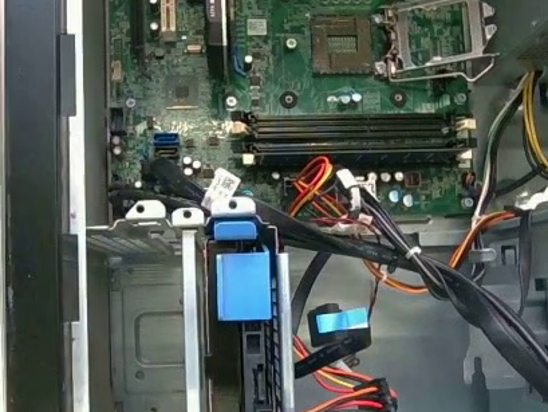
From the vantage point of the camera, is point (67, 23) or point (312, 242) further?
point (312, 242)

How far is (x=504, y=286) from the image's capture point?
0.315 m

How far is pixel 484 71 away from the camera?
1.177 feet

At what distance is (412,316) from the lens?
1.212 feet

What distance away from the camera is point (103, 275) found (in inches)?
13.05

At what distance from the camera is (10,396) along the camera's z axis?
175 millimetres

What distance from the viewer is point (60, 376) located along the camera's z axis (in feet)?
0.589

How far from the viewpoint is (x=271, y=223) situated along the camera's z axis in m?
0.282

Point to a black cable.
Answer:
(324,357)

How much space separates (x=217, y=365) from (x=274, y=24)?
0.252 meters

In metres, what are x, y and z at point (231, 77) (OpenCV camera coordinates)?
(-0.029, -0.086, 0.365)

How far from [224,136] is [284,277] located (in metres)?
0.164

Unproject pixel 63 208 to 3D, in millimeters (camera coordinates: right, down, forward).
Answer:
(-77, 1, 191)

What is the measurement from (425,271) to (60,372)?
0.197m

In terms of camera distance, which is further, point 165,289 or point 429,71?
point 429,71

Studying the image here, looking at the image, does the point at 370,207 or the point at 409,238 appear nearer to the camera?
the point at 370,207

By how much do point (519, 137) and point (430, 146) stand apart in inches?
2.96

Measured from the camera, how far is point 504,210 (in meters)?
0.378
